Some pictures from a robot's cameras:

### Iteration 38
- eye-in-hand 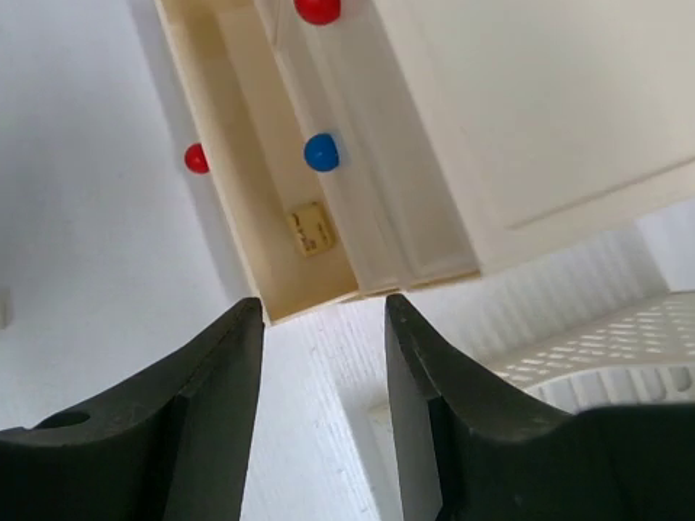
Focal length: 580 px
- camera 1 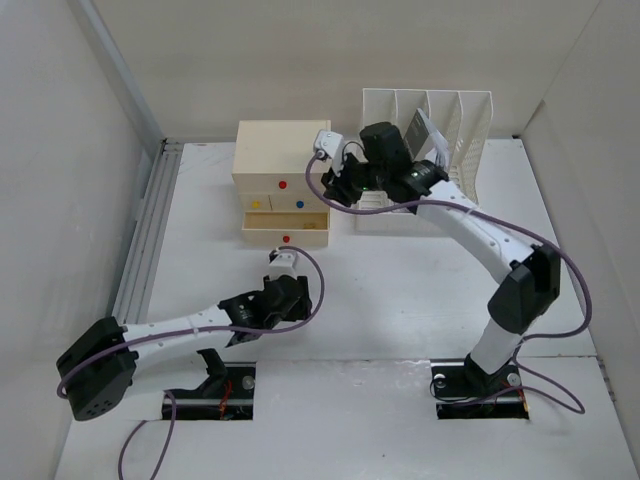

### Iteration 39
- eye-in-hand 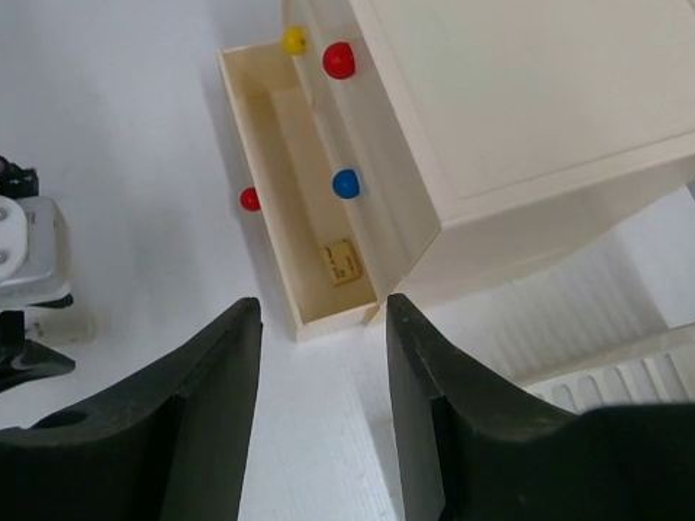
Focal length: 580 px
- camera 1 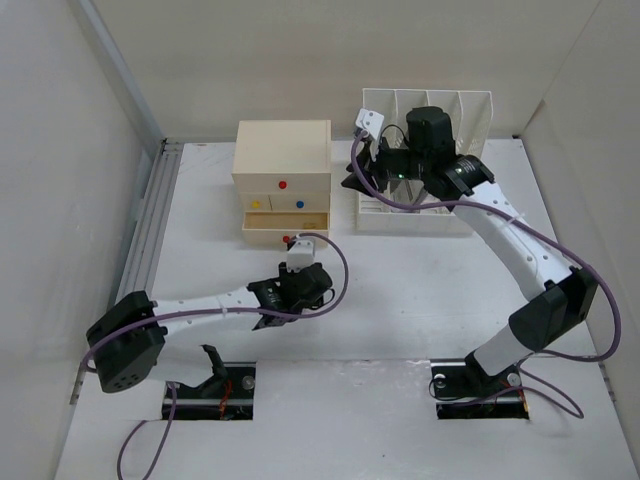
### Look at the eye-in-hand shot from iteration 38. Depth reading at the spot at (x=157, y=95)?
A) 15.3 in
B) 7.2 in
A

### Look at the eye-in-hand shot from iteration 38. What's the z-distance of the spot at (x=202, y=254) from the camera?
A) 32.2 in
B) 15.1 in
B

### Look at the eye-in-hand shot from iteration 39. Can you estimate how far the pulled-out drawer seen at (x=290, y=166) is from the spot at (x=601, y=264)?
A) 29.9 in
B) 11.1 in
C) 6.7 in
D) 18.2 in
B

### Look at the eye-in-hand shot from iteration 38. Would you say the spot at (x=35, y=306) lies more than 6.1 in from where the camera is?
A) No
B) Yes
B

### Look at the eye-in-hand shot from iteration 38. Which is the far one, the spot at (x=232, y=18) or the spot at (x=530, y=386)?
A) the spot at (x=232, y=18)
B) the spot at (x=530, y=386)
A

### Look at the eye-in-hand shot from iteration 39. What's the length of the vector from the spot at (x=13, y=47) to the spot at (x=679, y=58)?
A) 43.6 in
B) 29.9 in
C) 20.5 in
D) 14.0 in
C

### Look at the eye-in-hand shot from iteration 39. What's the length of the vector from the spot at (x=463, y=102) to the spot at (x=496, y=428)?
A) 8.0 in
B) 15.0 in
A

